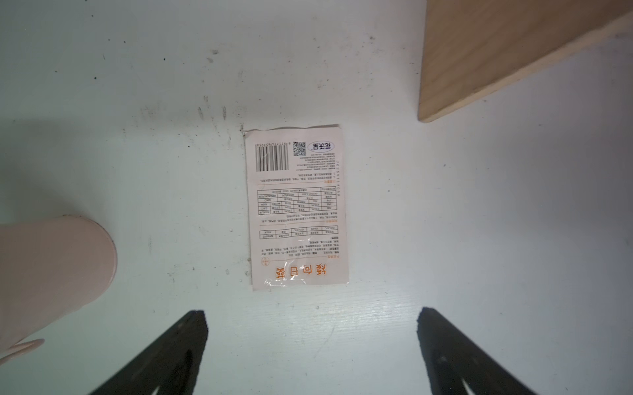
Question: Tell me the distance from the viewpoint to the surface at x=238, y=333. Tell me briefly.
Answer: Estimated at 0.257 m.

Question: Depth reading at the surface at x=68, y=333? Tell me briefly.
Answer: I'd estimate 0.237 m.

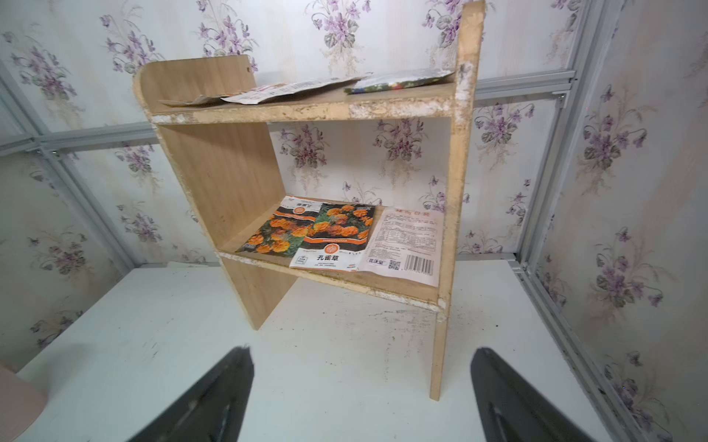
Question: Tell me the distance from the viewpoint to the surface at x=475, y=77. Tell me briefly.
Answer: Estimated at 0.172 m.

Question: Depth reading at the surface at x=472, y=30? Tell me briefly.
Answer: I'd estimate 0.165 m.

